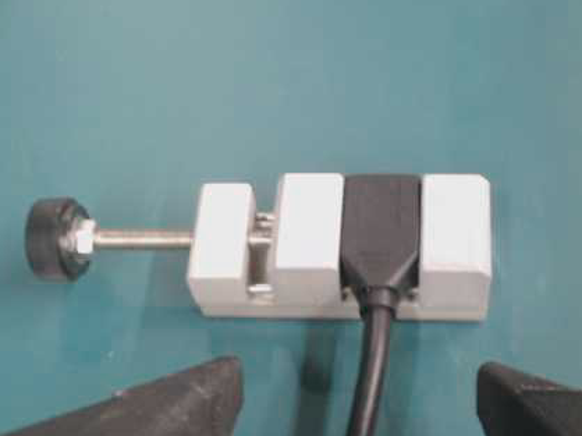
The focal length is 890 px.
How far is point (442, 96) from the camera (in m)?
0.219
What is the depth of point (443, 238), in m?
0.168
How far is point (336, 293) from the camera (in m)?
0.177
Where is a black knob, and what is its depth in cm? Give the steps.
Pixel: (53, 220)
Edge pixels: (57, 198), (57, 280)
Size in pixels = 280 - 198 = 82 px
Real size ≈ 1.7 cm
Distance = focal length * real size / size in pixels = 890 * 1.7 / 82 = 18.5 cm
